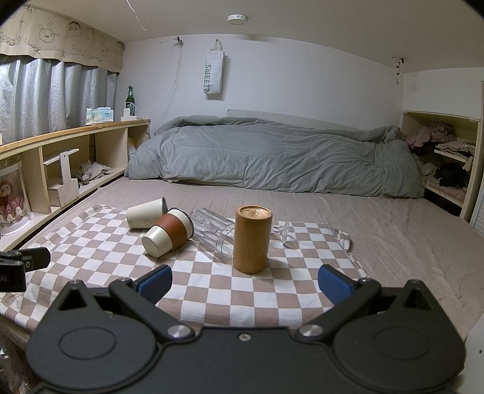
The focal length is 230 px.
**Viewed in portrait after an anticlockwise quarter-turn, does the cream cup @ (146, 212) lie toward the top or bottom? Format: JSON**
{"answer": "bottom"}

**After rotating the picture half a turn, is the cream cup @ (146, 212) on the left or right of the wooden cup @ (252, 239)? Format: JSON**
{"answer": "right"}

